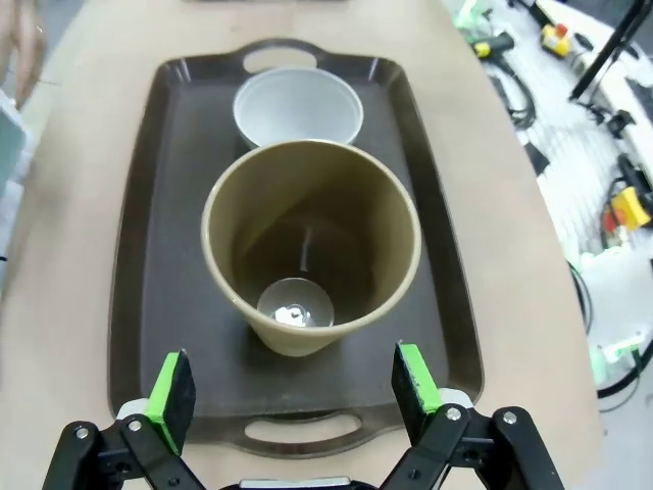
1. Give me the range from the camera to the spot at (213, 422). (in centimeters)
25.0 centimeters
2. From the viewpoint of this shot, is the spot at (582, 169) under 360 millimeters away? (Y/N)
N
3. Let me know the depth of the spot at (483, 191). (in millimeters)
374 millimeters
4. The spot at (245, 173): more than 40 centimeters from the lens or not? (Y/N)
N
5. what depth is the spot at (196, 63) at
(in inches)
14.8 inches
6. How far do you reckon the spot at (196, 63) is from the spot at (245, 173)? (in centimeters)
30.9 centimeters
